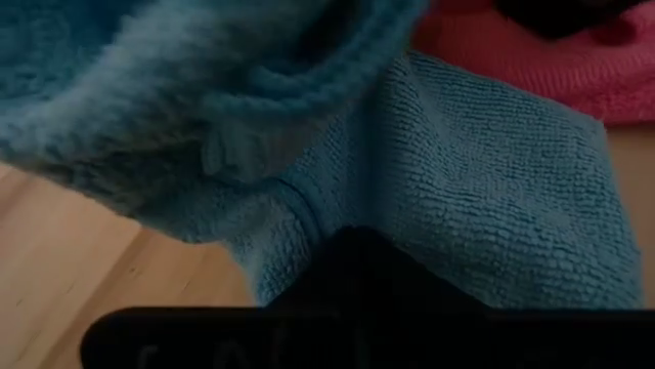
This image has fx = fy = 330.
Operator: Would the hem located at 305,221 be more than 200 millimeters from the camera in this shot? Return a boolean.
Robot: false
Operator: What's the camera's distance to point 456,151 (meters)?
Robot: roughly 0.119 meters
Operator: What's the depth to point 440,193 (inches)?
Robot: roughly 4.2 inches
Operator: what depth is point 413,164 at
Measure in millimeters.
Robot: roughly 111 millimeters
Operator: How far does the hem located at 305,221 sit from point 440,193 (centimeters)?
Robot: roughly 4.4 centimeters
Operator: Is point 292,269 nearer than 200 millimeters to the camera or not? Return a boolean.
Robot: true
